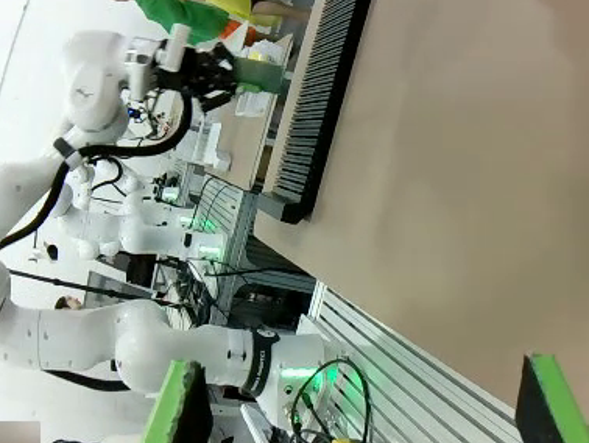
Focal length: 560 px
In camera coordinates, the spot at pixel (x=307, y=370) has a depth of 1.03 m.
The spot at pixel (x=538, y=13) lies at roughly 0.47 m from the camera.
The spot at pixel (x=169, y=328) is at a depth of 0.98 m.
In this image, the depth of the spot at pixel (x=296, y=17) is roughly 4.39 m.
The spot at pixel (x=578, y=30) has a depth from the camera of 0.41 m.
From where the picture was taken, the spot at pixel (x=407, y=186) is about 0.64 m away.
